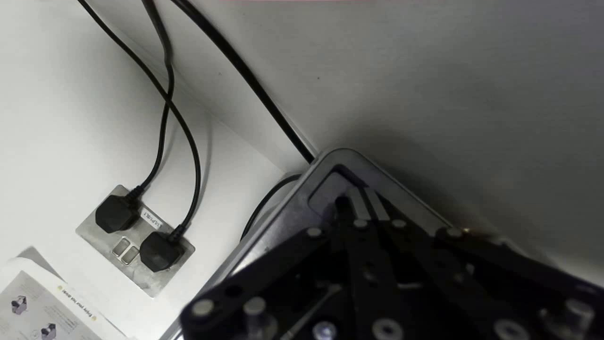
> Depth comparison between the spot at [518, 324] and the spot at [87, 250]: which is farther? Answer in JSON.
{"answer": "spot at [87, 250]"}
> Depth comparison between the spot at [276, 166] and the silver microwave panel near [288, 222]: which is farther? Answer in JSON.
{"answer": "spot at [276, 166]"}
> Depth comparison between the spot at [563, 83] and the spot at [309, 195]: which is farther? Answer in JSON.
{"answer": "spot at [309, 195]"}
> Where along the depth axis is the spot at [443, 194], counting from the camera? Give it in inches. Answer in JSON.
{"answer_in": 7.3}
